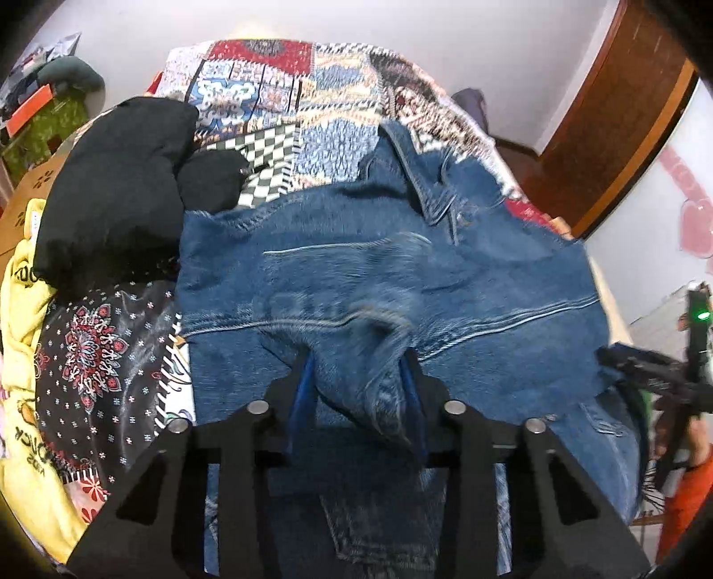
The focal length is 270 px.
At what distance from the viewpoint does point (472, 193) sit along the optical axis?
293 mm

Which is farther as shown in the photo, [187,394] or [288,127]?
[288,127]

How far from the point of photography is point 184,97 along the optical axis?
317 mm

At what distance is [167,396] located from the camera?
15.3cm

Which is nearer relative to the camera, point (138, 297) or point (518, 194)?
point (138, 297)

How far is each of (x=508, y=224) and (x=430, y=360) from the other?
24.3 centimetres

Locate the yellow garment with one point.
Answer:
[22, 303]

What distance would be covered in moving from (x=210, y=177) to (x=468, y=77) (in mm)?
1689

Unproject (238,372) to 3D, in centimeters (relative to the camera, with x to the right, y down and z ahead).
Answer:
(-7.1, 5.1, 14.9)

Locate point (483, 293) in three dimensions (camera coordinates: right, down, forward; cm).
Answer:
(10.5, 0.5, 21.0)

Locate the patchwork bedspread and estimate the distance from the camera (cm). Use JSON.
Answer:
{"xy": [285, 84], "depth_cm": 43.1}

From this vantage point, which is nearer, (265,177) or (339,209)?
(339,209)

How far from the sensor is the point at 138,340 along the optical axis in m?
0.189

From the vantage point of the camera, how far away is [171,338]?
7.02 inches

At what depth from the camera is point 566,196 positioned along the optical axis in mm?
1490

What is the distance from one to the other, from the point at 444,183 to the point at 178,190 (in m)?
0.265

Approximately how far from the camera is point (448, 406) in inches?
2.99

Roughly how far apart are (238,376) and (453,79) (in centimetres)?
176.5

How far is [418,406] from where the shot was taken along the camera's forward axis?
8.1 cm
